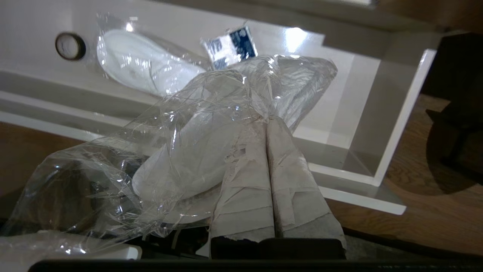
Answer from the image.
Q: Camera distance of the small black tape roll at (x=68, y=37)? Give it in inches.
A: The z-distance from the camera to the small black tape roll at (x=68, y=37) is 22.8 inches.
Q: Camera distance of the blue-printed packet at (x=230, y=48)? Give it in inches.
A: The z-distance from the camera to the blue-printed packet at (x=230, y=48) is 21.2 inches.
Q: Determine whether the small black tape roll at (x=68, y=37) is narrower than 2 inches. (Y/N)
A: N.
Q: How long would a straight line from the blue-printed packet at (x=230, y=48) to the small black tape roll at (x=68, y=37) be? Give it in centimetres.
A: The real-world distance between the blue-printed packet at (x=230, y=48) and the small black tape roll at (x=68, y=37) is approximately 40.1 centimetres.
